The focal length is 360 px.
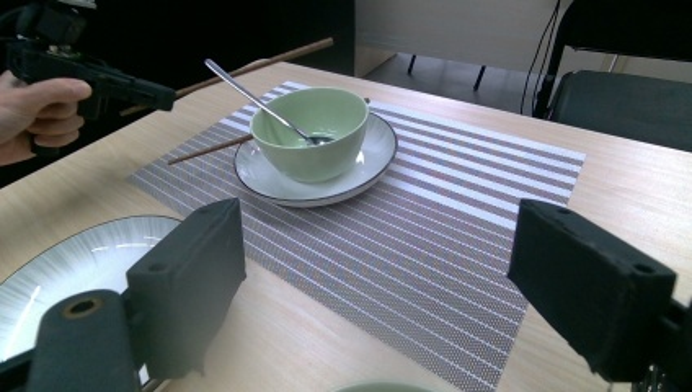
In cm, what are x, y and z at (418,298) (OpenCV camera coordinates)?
(5.7, 8.1, 27.8)

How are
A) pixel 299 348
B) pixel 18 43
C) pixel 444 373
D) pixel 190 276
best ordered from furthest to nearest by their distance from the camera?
pixel 18 43 > pixel 299 348 > pixel 444 373 > pixel 190 276

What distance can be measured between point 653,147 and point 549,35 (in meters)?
1.137

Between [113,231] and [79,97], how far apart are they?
0.131 metres

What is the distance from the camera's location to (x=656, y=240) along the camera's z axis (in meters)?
0.295

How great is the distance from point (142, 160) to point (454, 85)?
1.754m

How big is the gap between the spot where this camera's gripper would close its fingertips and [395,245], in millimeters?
212

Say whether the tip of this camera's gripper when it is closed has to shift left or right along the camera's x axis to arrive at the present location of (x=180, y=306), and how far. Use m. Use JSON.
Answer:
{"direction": "left", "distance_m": 0.039}

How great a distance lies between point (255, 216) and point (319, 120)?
0.136 m

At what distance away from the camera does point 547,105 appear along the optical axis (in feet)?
2.858

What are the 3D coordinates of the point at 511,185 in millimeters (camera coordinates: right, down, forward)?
(170, -9, 361)

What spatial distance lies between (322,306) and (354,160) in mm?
160

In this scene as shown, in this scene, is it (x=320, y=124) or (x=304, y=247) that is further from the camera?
(x=320, y=124)

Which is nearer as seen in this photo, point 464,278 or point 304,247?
point 464,278

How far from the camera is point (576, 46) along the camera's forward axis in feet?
2.314

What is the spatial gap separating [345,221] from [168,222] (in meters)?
0.161

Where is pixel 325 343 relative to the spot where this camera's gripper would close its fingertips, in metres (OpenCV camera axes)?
(-0.023, 0.102, 0.146)

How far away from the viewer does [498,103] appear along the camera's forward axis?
5.670 feet

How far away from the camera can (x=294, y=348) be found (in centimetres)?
25.8

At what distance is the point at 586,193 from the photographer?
342 millimetres

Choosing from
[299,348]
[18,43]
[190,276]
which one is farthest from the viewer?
[18,43]

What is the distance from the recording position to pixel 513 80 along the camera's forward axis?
188.0 cm

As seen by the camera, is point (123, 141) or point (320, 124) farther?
point (123, 141)

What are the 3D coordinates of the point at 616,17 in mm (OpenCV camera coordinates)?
(490, -321, 637)

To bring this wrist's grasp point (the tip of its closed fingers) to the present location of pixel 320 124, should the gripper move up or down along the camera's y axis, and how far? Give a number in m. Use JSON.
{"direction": "up", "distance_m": 0.088}

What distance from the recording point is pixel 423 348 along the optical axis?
0.248 meters

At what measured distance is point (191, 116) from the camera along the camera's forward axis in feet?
1.783
